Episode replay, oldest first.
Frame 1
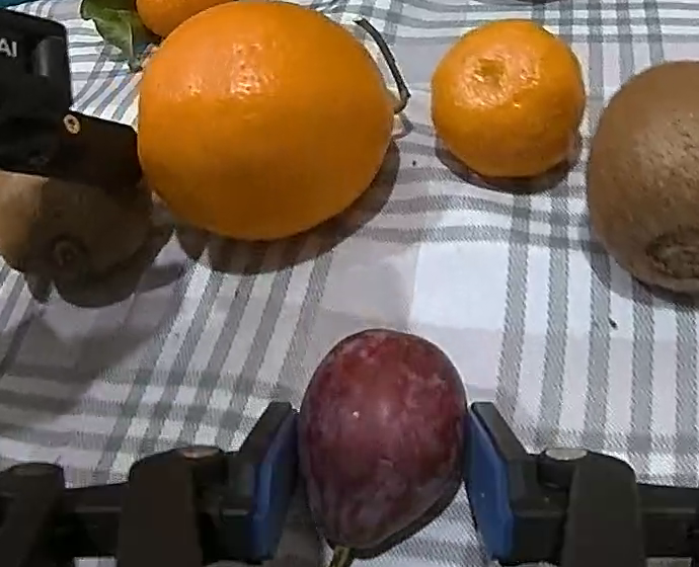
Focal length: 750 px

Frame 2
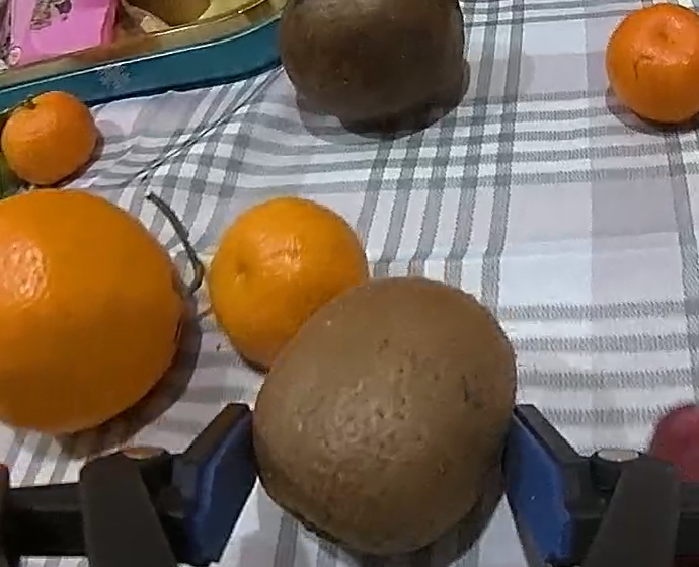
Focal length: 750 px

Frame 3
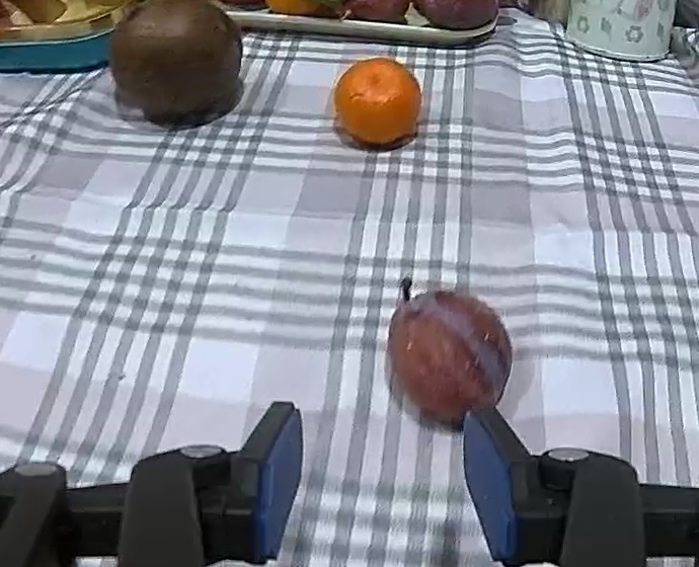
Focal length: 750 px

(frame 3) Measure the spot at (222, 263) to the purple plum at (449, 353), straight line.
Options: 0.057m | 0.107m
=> 0.107m
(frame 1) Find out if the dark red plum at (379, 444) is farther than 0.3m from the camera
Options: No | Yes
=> No
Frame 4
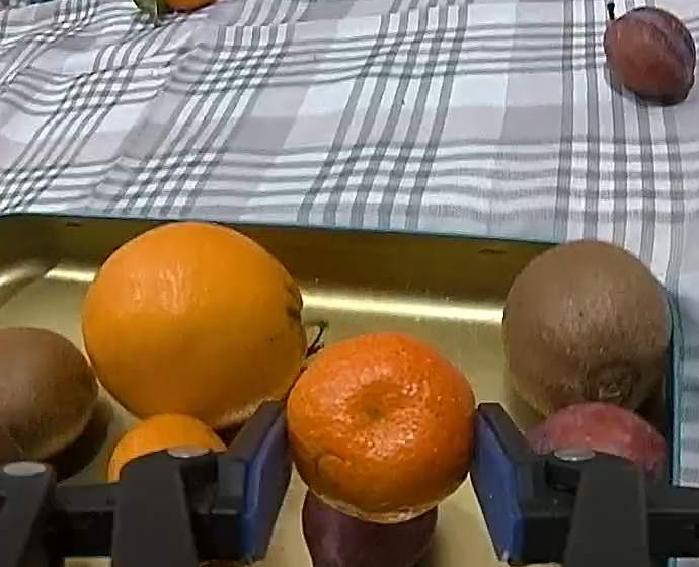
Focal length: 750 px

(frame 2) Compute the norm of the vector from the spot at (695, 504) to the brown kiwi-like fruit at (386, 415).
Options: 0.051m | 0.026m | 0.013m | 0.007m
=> 0.051m
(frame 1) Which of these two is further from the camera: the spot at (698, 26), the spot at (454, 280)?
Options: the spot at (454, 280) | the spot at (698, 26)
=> the spot at (698, 26)
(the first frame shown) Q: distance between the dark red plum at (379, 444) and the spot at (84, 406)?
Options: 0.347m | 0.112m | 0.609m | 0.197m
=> 0.112m
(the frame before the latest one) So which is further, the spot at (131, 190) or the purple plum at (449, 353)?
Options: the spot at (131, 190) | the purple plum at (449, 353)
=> the spot at (131, 190)
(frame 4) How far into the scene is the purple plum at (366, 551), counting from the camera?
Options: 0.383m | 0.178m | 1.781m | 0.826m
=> 0.178m
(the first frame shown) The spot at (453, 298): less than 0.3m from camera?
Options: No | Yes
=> Yes
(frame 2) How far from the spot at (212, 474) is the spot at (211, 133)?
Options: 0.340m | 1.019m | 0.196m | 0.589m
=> 0.196m
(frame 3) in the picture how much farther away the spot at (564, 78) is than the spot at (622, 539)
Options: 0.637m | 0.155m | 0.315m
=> 0.315m
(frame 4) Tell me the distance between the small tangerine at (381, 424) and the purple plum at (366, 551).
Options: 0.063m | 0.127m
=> 0.063m
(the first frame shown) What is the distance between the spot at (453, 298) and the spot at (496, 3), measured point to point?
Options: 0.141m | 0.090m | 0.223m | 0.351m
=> 0.141m
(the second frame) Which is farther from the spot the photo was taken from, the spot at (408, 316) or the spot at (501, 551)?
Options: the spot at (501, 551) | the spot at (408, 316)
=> the spot at (501, 551)
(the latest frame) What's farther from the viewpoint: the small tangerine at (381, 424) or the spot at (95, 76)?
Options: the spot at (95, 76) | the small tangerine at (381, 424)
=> the spot at (95, 76)
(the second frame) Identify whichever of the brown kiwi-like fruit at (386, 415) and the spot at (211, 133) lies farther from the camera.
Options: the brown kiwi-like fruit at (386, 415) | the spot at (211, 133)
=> the spot at (211, 133)
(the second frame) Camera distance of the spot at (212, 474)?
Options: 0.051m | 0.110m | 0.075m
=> 0.110m
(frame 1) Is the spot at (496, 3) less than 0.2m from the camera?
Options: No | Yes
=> No
